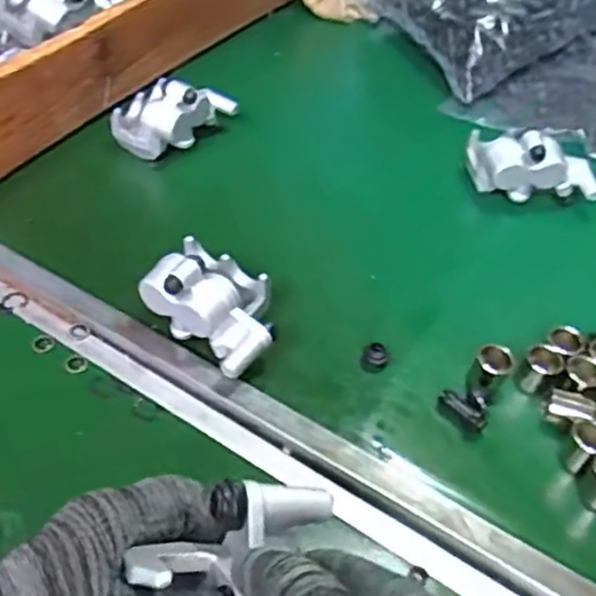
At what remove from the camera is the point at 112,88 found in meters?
0.680

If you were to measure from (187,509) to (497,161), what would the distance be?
432 millimetres

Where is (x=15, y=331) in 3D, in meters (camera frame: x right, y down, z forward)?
(-0.204, 0.024, 0.507)

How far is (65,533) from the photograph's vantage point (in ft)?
0.818

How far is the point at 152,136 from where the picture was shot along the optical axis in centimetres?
62.3

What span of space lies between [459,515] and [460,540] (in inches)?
0.55

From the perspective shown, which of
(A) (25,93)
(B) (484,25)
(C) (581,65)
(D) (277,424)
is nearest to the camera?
(D) (277,424)

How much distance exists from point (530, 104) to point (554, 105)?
0.92 inches

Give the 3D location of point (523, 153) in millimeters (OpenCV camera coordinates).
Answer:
(186, -120, 603)

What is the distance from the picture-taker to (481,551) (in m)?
0.415

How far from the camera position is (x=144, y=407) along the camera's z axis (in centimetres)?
47.7

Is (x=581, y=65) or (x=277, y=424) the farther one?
(x=581, y=65)

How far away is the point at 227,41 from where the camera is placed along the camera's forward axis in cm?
82.5

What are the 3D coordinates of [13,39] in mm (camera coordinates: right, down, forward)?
(-280, -254, 681)

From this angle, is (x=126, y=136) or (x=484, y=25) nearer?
(x=126, y=136)

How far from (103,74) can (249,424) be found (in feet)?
1.258

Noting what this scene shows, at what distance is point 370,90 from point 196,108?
0.767 ft

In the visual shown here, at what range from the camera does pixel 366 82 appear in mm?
796

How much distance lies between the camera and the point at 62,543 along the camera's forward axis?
24.5 centimetres

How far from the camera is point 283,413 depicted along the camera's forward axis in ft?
1.531

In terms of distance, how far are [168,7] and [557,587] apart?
0.595 metres

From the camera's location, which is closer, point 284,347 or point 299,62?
point 284,347

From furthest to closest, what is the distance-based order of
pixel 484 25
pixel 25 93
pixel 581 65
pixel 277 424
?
pixel 581 65
pixel 484 25
pixel 25 93
pixel 277 424
